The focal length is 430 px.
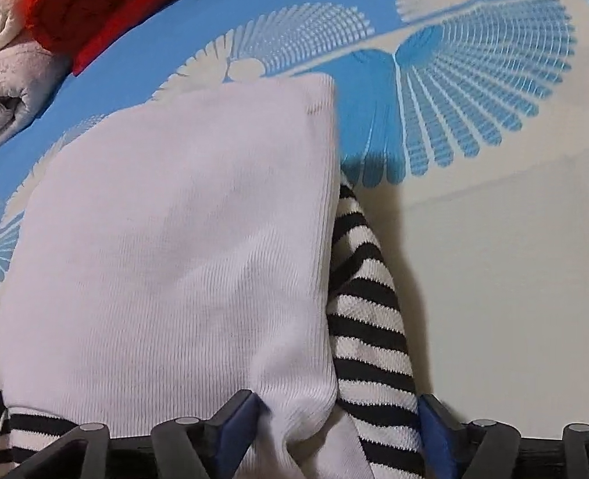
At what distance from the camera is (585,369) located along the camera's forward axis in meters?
0.134

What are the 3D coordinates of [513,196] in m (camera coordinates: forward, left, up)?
(0.190, -0.105, 0.023)

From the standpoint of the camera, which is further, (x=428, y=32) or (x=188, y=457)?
(x=428, y=32)

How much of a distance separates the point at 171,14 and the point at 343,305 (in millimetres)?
690

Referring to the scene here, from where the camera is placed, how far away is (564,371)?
5.45 inches

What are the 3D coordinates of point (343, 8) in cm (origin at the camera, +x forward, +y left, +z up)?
(37.5, -4.1, 22.5)

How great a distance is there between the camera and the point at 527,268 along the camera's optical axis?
0.168m

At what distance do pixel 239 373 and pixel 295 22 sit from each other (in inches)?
14.57

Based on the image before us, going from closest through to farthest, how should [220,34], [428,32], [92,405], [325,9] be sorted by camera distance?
[92,405] < [428,32] < [325,9] < [220,34]

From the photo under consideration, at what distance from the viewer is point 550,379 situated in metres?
0.140

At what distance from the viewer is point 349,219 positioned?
0.523ft

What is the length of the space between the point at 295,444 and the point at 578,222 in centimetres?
15.4

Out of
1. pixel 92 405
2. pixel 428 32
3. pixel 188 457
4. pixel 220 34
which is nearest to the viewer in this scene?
pixel 188 457

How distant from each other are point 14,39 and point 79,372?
93.9 cm

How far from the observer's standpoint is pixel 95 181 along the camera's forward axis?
0.205m

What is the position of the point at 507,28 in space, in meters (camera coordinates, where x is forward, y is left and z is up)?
(0.258, -0.146, 0.158)

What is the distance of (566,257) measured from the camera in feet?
0.528

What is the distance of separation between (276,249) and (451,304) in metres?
0.084

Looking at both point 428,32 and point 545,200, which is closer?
point 545,200

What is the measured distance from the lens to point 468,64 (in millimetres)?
255

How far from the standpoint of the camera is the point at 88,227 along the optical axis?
193 mm

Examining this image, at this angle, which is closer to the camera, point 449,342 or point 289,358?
point 289,358

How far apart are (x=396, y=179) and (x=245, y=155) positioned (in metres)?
0.093
